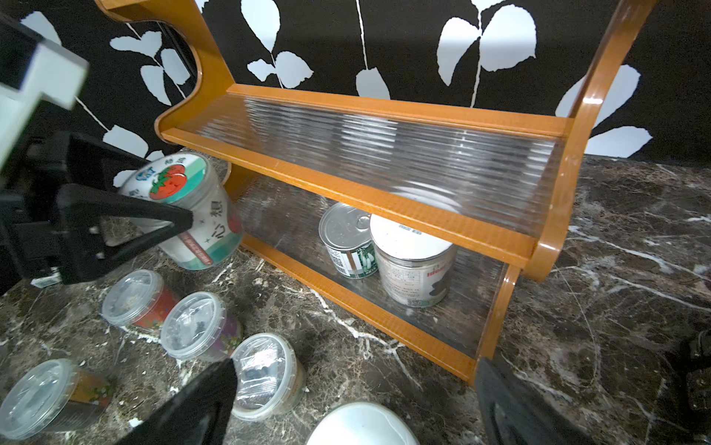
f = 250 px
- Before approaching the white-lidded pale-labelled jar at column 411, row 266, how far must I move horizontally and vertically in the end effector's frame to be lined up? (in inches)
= right 2.0, down 1.5
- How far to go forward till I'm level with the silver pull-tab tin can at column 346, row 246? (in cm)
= 17.9
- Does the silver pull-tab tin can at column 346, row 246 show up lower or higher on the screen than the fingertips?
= Higher.
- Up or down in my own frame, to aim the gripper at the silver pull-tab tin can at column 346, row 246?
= down
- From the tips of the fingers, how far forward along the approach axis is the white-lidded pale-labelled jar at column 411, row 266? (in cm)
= 12.0
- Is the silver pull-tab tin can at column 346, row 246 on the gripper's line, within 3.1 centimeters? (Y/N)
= N.
